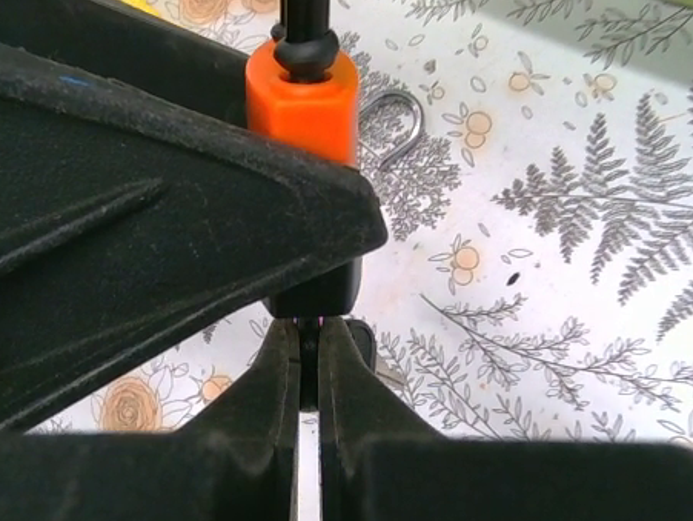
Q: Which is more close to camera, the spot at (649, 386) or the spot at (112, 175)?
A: the spot at (112, 175)
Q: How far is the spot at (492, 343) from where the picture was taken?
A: about 252 millimetres
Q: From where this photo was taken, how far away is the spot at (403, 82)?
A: about 283 millimetres
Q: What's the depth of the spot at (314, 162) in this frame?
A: about 92 millimetres
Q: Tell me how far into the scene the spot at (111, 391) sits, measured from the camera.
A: about 321 millimetres
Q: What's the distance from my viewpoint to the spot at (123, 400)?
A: about 317 millimetres
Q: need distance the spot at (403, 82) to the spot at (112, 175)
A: about 218 millimetres
